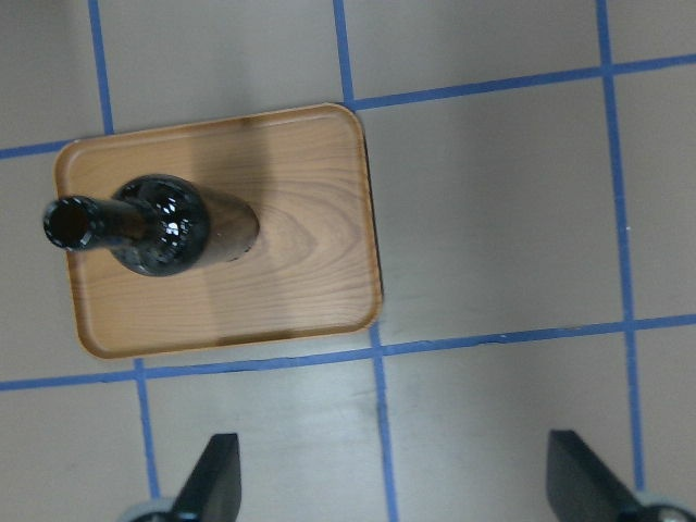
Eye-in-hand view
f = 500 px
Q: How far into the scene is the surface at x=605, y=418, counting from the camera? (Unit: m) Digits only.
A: 0.486
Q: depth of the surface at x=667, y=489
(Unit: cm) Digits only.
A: 48.6
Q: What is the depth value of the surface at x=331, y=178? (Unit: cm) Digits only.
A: 48.7
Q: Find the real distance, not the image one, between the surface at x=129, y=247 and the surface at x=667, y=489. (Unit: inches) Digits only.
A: 20.8
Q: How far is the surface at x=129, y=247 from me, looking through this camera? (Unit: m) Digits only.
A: 0.297
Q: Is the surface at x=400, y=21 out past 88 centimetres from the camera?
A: No
